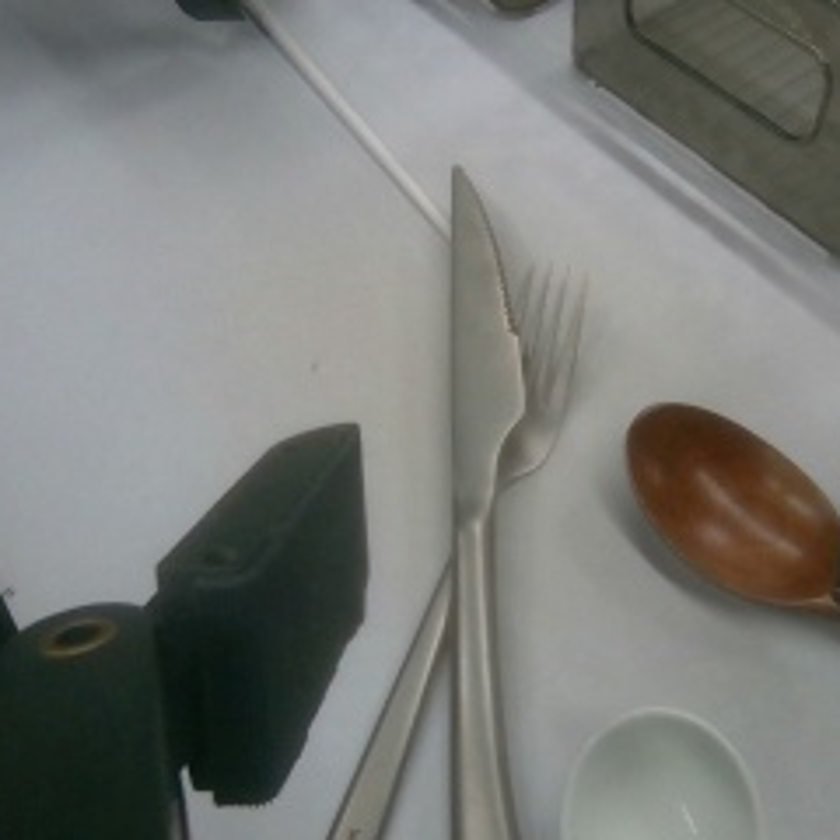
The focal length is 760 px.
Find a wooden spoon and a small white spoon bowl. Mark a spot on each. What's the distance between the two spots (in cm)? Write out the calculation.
Wooden spoon: pixel (722, 509), depth ≈ 19.1 cm
Small white spoon bowl: pixel (659, 778), depth ≈ 16.4 cm
Difference across the image ≈ 5.9 cm
Depth difference = 19.1 − 16.4 = 2.7 cm
Distance = √(difference across the image² + depth difference²) = √(5.9² + 2.7²) = 6.5 cm
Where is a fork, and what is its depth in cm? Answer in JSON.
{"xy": [547, 323], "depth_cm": 24.4}
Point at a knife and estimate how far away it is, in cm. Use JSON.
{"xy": [481, 404], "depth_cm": 21.1}
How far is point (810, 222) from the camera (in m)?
0.253
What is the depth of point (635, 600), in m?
0.199
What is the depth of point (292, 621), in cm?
7.4
